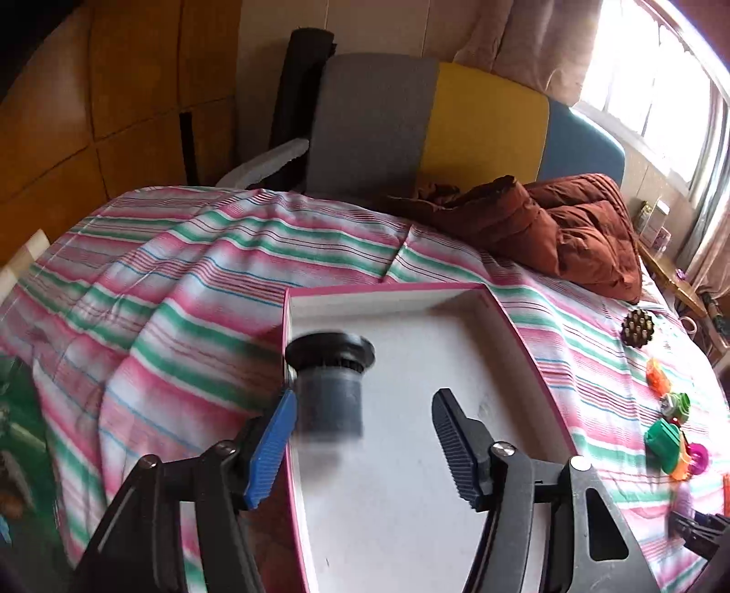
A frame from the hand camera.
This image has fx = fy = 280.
depth of the surface at column 436, row 148
In metres, please.
0.718

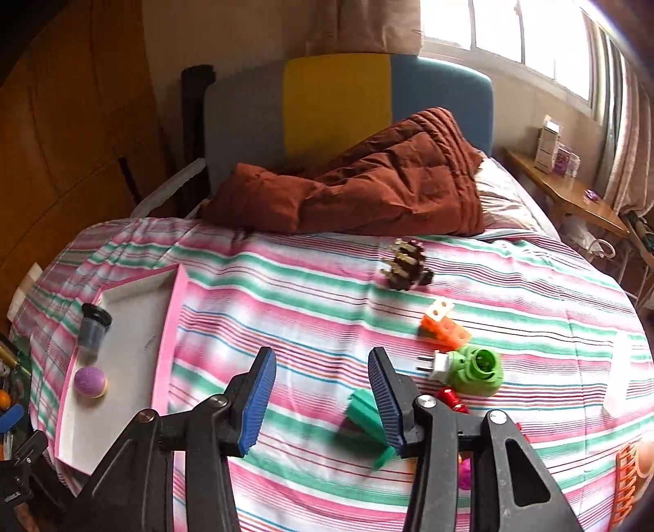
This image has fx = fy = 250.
depth of the surface at column 438, row 383
In metres, please.
0.219

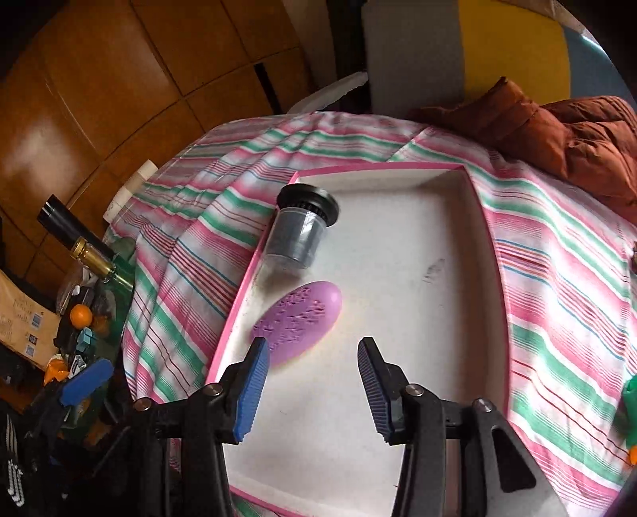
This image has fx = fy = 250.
depth of the surface at column 418, row 340
In metres, please.
0.151

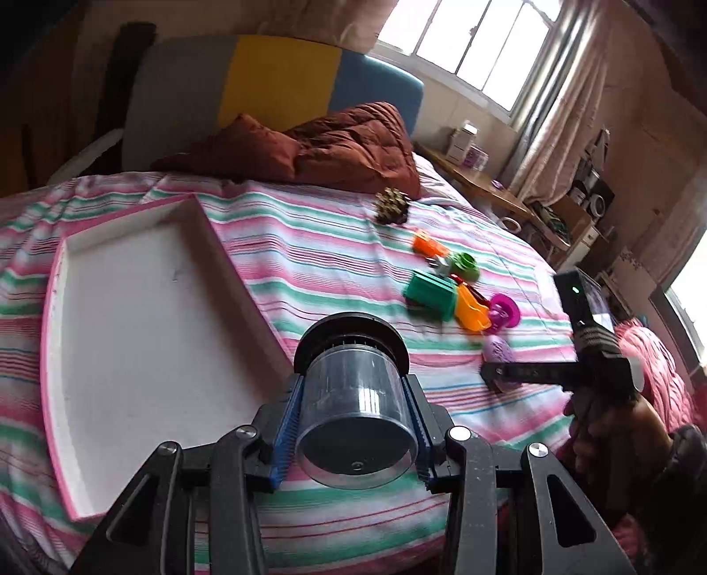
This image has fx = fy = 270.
depth of the surface at column 453, row 304
In metres, please.
0.294

